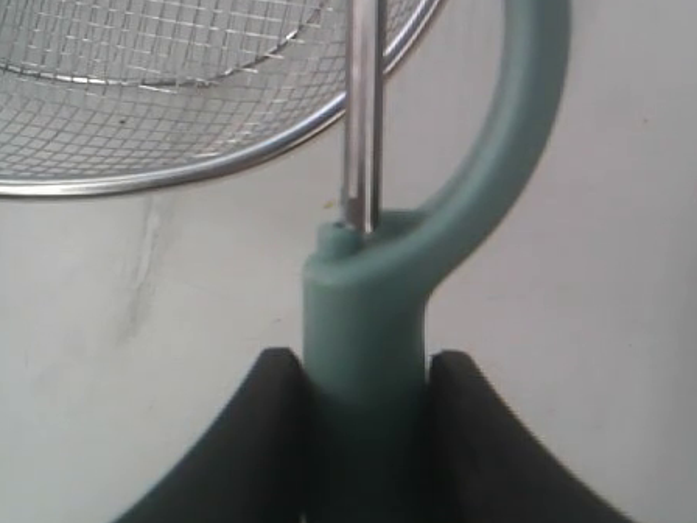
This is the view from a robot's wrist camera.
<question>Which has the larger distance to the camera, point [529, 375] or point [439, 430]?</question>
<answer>Point [529, 375]</answer>
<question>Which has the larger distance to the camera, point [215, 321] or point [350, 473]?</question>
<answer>Point [215, 321]</answer>
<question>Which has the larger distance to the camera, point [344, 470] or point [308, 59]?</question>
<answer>Point [308, 59]</answer>
